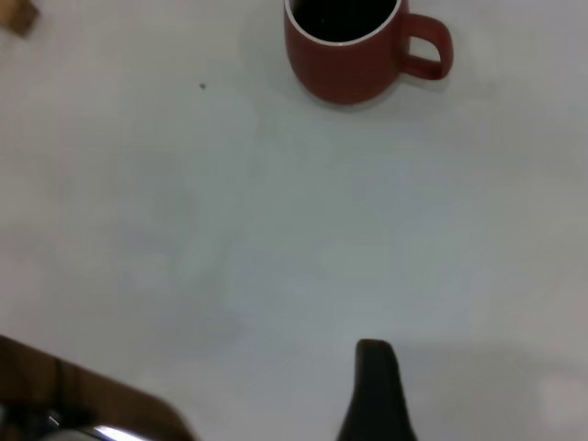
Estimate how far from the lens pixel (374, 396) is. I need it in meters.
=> 0.097 m.
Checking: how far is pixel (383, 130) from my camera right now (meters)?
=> 0.435 m.
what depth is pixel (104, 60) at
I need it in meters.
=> 0.479 m.
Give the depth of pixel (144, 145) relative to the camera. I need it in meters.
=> 0.458 m.
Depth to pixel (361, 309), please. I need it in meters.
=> 0.407 m.
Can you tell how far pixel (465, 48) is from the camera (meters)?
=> 0.439 m.
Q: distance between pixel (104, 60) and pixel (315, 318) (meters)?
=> 0.282 m.
